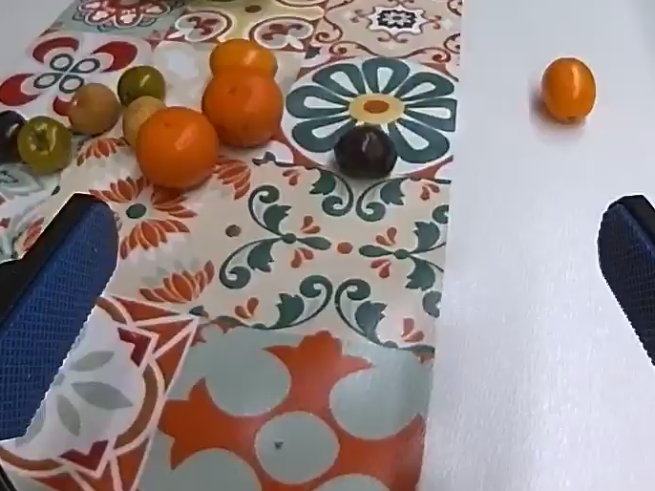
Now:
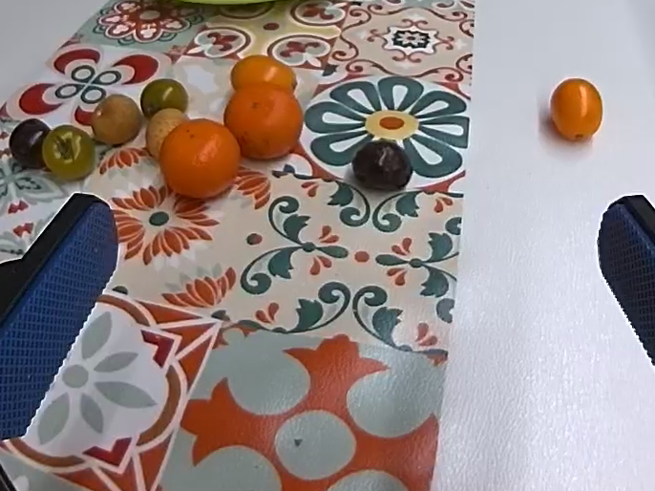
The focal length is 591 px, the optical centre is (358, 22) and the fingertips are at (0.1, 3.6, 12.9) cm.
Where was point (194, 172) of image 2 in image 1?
[171, 162]
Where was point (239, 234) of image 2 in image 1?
[218, 226]
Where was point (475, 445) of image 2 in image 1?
[464, 448]
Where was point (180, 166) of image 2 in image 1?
[157, 156]
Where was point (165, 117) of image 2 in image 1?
[142, 106]
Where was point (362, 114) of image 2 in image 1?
[345, 97]
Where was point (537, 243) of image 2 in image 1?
[528, 231]
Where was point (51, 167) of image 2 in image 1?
[27, 160]
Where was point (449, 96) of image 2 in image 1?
[436, 77]
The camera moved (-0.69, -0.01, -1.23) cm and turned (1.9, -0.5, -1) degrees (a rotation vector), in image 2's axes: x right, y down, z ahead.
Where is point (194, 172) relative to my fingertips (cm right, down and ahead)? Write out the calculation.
In image 1: (171, 162)
Lens distortion: too large to triangulate
Estimated depth ≈ 25.7 cm
Right of the camera ≈ -7.5 cm
Down from the camera ≈ 6.9 cm
Offset = (right, down, depth) - fingertips = (-7.5, 6.9, 25.7) - (0.1, 3.6, 12.9) = (-7.6, 3.3, 12.8) cm
If I closed now, would that point be between the fingertips? no
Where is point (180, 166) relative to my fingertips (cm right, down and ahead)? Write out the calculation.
In image 1: (157, 156)
Lens distortion: too large to triangulate
Estimated depth ≈ 25.8 cm
Right of the camera ≈ -8.2 cm
Down from the camera ≈ 6.6 cm
Offset = (right, down, depth) - fingertips = (-8.2, 6.6, 25.8) - (0.1, 3.6, 12.9) = (-8.3, 3.0, 12.9) cm
If I closed now, would that point be between the fingertips? no
